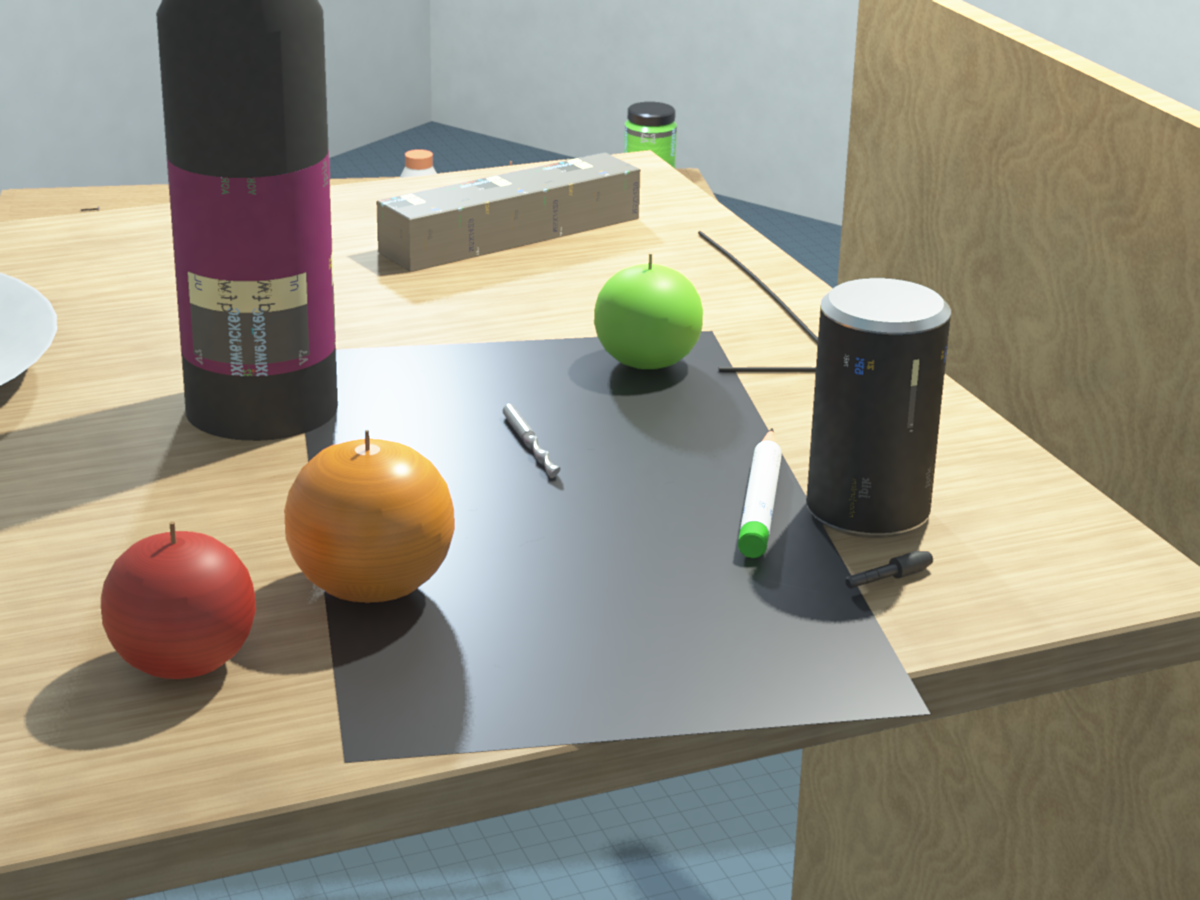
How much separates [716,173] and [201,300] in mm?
3161

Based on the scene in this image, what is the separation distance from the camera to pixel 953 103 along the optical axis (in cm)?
158.6

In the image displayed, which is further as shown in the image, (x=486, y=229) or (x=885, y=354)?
(x=486, y=229)

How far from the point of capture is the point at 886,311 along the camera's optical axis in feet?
3.48

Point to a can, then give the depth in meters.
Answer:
(877, 406), 1.064 meters

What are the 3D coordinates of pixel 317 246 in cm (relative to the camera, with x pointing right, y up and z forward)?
(-15.5, 11.2, 116.2)

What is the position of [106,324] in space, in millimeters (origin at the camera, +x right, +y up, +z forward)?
(-311, 79, 1334)

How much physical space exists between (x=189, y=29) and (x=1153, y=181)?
63.8cm

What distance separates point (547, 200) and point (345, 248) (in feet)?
0.47

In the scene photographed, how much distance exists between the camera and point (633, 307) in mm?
1252

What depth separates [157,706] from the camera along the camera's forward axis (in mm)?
947

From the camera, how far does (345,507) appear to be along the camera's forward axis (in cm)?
98.8

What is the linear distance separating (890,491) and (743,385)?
0.670ft

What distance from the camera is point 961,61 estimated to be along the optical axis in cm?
156.6

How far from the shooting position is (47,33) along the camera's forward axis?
3724mm

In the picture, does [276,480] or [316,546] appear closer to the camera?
[316,546]

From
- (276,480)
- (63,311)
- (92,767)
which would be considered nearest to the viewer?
(92,767)

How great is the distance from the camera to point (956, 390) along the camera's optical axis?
127.1 centimetres
